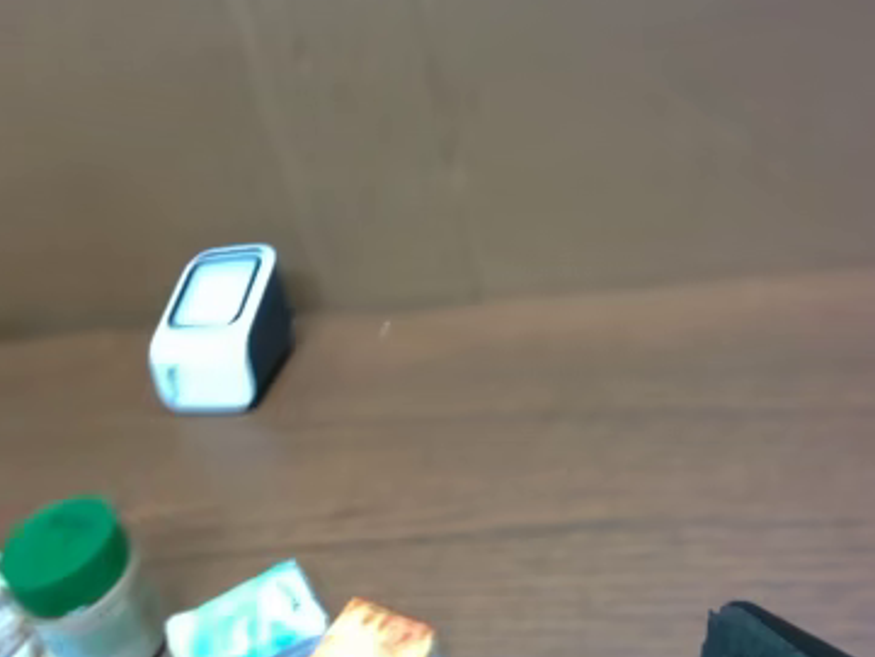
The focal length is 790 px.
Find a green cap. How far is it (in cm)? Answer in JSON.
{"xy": [69, 546], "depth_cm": 40.2}
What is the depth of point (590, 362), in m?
0.553
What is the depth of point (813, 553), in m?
0.375
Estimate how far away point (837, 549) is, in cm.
37.2
